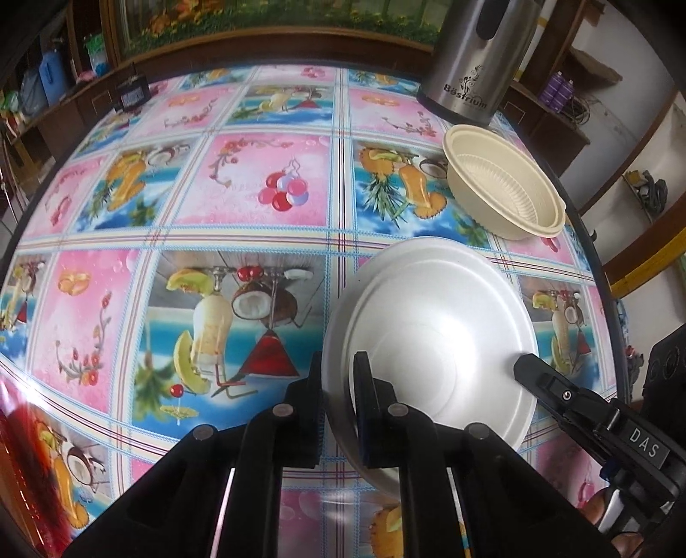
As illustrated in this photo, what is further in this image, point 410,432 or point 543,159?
point 543,159

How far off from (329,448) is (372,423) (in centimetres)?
7.3

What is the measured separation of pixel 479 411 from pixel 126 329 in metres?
0.234

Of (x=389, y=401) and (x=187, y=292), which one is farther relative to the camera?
(x=187, y=292)

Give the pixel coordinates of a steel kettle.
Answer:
[472, 65]

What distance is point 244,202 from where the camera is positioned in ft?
0.619

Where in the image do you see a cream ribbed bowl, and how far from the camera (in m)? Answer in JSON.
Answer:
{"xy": [502, 185], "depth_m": 0.245}

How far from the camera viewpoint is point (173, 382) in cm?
12.9

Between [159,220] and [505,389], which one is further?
[159,220]

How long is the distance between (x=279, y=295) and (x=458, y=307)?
109mm

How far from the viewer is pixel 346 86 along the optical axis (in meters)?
0.304

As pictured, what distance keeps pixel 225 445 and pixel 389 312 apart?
0.104 metres

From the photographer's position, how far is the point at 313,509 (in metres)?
0.110

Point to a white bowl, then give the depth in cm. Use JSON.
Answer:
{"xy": [433, 331], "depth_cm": 14.8}

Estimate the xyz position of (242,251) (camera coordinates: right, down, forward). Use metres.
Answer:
(-0.066, -0.027, 0.170)

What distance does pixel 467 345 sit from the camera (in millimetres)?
147

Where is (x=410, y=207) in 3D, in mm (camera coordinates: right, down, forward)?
(60, -69, 208)

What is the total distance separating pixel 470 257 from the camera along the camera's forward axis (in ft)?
0.436

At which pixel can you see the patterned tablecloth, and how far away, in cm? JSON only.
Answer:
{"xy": [240, 198], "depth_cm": 19.0}

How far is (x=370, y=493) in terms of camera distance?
118 mm

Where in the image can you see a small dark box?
[132,92]

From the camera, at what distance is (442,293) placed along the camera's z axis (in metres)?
0.144
